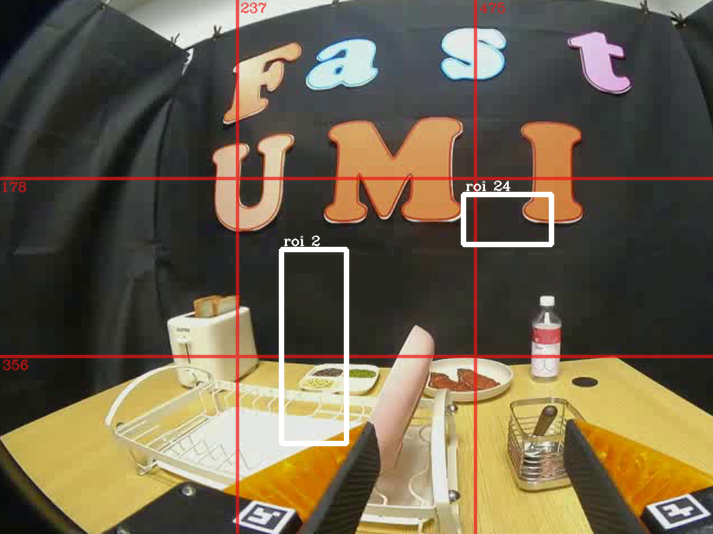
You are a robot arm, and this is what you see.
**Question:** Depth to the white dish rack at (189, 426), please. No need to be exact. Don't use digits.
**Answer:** Four hundred ninety-three millimetres

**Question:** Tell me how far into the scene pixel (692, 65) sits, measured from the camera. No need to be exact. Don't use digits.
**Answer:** Five hundred eighty-seven millimetres

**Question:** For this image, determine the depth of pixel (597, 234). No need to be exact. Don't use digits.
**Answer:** Seven hundred forty-three millimetres

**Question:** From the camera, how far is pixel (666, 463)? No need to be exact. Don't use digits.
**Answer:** Sixty-seven millimetres

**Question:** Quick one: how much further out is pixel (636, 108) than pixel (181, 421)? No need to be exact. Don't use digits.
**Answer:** One hundred ninety-two millimetres

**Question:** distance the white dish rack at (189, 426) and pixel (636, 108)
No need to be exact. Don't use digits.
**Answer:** One thousand three hundred sixteen millimetres

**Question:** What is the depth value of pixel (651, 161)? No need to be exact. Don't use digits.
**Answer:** Six hundred eighty-six millimetres

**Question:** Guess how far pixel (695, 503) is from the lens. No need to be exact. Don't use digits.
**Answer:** Thirty-nine millimetres

